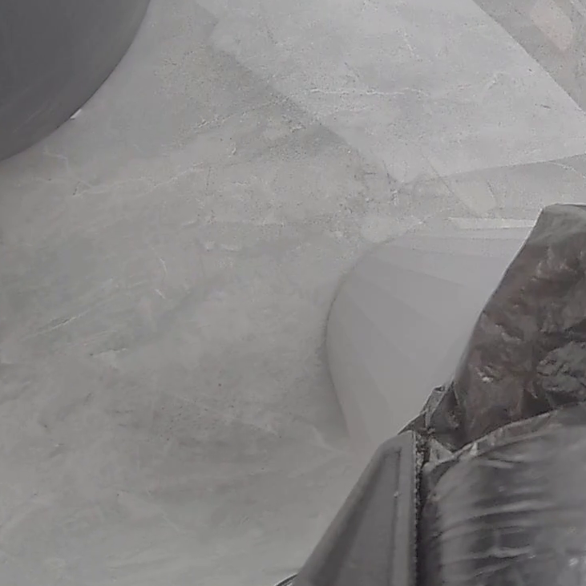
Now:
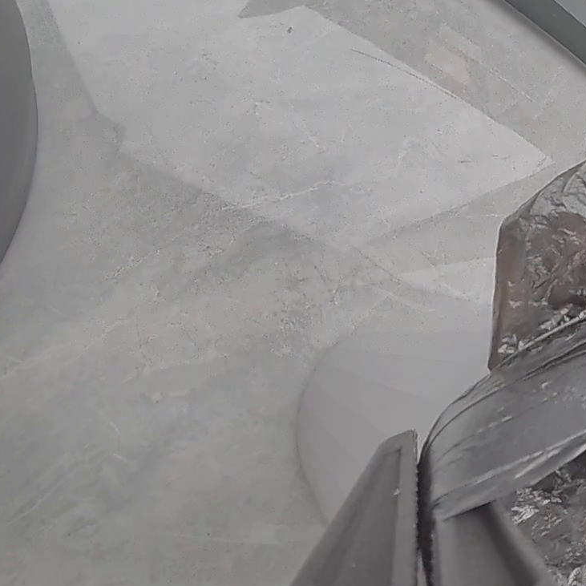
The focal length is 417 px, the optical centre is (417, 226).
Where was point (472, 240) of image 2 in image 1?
[535, 183]
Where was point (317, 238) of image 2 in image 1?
[392, 139]
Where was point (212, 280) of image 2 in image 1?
[286, 152]
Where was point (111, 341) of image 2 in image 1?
[180, 185]
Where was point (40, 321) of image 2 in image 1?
[119, 153]
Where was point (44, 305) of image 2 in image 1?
[126, 139]
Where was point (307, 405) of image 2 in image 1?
[343, 290]
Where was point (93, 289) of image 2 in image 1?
[175, 135]
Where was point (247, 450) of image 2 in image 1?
[277, 316]
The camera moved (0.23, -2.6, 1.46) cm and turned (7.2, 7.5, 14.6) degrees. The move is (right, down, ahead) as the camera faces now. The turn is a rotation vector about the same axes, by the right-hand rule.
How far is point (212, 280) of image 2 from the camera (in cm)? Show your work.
In image 1: (286, 152)
Lens distortion: too large to triangulate
Depth ≈ 28.1 cm
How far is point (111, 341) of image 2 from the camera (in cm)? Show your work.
In image 1: (180, 185)
Lens distortion: too large to triangulate
Depth ≈ 24.1 cm
